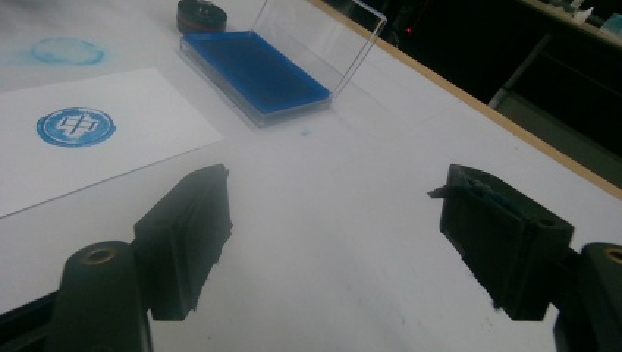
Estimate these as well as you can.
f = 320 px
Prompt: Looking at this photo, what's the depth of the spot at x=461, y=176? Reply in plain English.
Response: Seen from the camera, the spot at x=461, y=176 lies at a depth of 0.086 metres.

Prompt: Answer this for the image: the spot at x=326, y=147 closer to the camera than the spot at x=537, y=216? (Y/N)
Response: N.

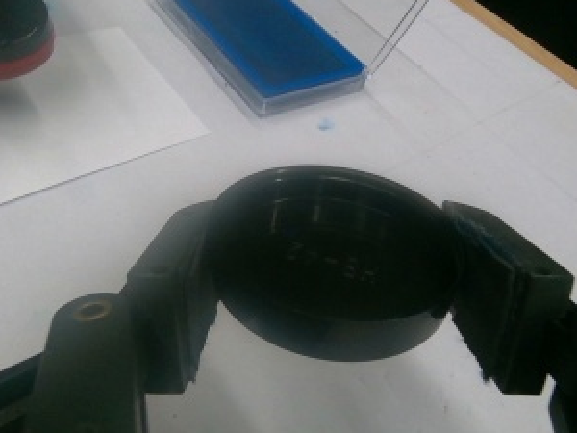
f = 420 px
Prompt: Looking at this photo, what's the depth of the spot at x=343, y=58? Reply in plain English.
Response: Seen from the camera, the spot at x=343, y=58 lies at a depth of 0.279 metres.

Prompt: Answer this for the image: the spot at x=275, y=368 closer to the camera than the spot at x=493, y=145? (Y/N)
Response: Y.

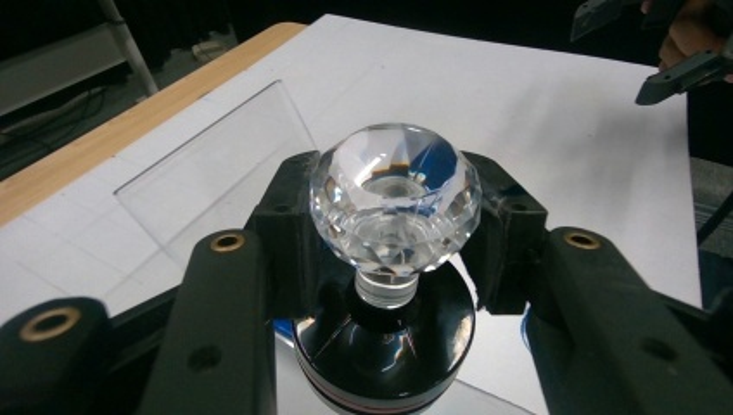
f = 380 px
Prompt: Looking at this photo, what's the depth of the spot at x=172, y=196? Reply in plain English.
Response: Seen from the camera, the spot at x=172, y=196 lies at a depth of 0.223 metres.

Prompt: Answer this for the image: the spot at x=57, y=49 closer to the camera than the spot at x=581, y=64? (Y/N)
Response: N.

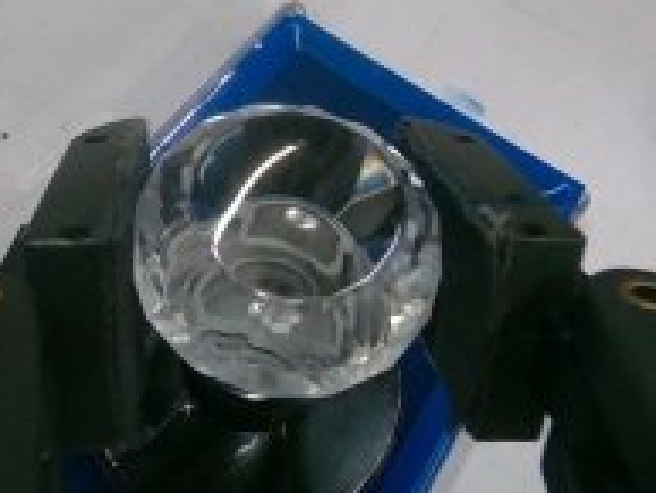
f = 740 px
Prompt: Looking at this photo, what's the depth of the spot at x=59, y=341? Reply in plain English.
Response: Seen from the camera, the spot at x=59, y=341 lies at a depth of 0.078 metres.

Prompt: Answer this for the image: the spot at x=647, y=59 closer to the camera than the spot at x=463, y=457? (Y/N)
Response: N.

